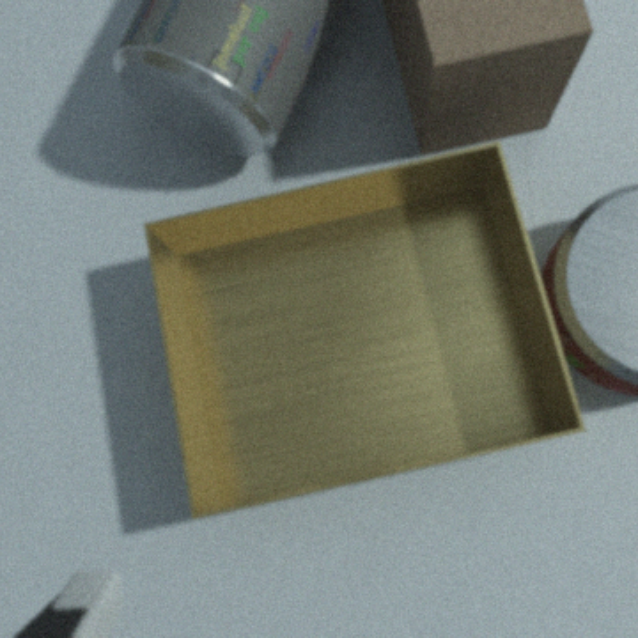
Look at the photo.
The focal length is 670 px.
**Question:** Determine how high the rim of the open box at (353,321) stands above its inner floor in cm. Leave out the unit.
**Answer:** 4.0

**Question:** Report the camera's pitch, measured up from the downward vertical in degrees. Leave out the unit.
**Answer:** 13

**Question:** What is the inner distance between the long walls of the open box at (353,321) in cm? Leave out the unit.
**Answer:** 11.5

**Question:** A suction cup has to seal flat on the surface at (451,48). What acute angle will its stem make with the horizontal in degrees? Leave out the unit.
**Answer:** 90

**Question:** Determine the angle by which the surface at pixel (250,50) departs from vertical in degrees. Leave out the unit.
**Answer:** 49

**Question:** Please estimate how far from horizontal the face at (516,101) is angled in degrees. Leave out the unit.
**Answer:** 90

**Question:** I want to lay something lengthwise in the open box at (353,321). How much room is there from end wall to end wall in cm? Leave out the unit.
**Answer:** 14.5

